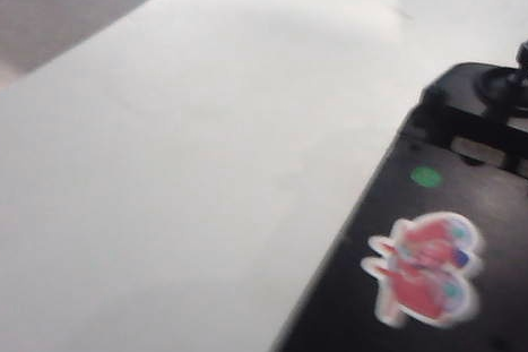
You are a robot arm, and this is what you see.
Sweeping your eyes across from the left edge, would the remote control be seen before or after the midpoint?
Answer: after
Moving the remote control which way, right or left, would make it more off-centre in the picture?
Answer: right
